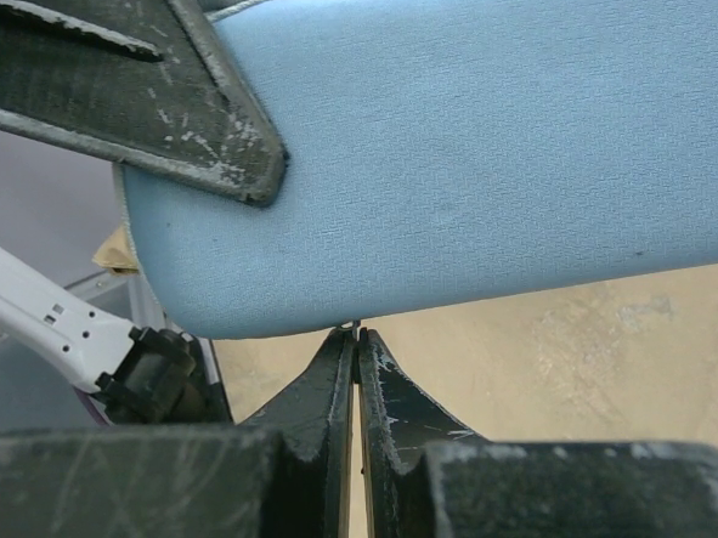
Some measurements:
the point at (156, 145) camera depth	0.109 metres
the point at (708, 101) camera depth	0.101 metres
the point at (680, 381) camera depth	0.485 metres
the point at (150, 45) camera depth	0.107 metres
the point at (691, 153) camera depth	0.102 metres
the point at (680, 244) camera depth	0.106 metres
